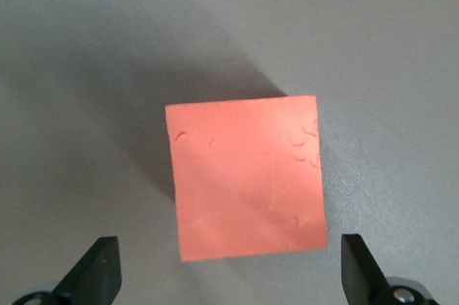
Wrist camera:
> Does the hand have to go higher or lower in its camera image to point at the orange block?
up
> How far back from the lens is the orange block? [centimetres]
14.7 cm
> Give me the side offset to the orange block, measured from the fingertips. [centimetres]
right: 0.7 cm
